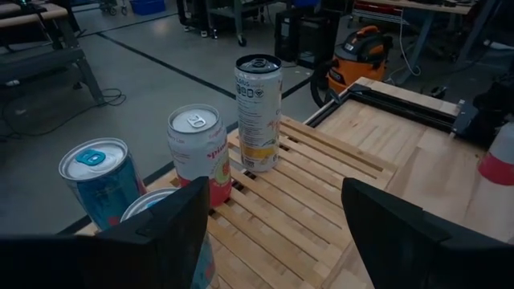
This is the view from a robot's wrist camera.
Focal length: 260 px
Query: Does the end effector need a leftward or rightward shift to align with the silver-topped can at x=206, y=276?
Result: It's left for the silver-topped can at x=206, y=276.
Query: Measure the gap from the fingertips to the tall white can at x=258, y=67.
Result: That's about 21.9 cm.
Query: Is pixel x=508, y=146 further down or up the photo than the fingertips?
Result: Pixel x=508, y=146 is further up in the photo.
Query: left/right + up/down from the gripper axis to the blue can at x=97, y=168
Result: You'd move 13.8 cm to the left and 3.0 cm down.
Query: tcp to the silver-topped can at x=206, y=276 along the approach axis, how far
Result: It's 7.0 cm.
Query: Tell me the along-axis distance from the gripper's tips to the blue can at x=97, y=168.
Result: Looks like 8.9 cm.
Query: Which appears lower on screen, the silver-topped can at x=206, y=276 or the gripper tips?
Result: In the photo, the silver-topped can at x=206, y=276 appears lower than the gripper tips.
